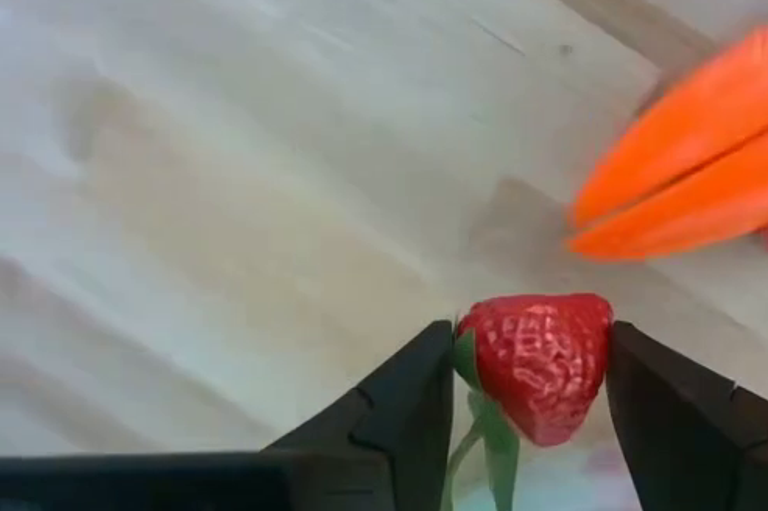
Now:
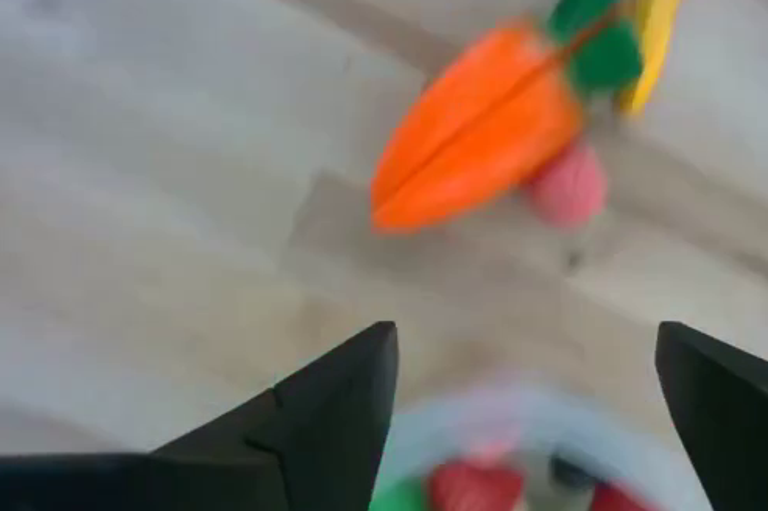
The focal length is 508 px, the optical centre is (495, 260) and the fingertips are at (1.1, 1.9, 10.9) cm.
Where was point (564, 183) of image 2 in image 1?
out of view
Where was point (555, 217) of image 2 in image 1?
out of view
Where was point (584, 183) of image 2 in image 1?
out of view
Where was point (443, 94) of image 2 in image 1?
[698, 95]
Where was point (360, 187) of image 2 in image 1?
[551, 203]
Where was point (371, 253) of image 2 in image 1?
[549, 280]
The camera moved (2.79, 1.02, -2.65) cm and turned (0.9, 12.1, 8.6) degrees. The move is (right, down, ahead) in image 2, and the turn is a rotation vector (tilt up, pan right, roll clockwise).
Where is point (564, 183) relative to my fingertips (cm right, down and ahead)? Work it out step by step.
Same point in image 1: out of view, so can't triangulate
Depth by eye ~ 14.9 cm
Right of the camera = (x - centre x) * depth / focal length = (564 - 495) * 14.9 / 508 = 2.0 cm
Down from the camera = (y - centre y) * depth / focal length = (183 - 260) * 14.9 / 508 = -2.3 cm
Offset = (right, down, depth) - fingertips = (2.0, -2.3, 14.9) - (1.1, 1.9, 10.9) = (0.9, -4.2, 4.0) cm
Is that point where the fingertips would close? no
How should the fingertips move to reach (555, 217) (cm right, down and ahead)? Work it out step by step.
Same point in image 1: out of view, so can't triangulate
Depth by eye ~ 15.4 cm
Right of the camera = (x - centre x) * depth / focal length = (555 - 495) * 15.4 / 508 = 1.8 cm
Down from the camera = (y - centre y) * depth / focal length = (217 - 260) * 15.4 / 508 = -1.3 cm
Offset = (right, down, depth) - fingertips = (1.8, -1.3, 15.4) - (1.1, 1.9, 10.9) = (0.7, -3.2, 4.5) cm
Is that point where the fingertips would close? no
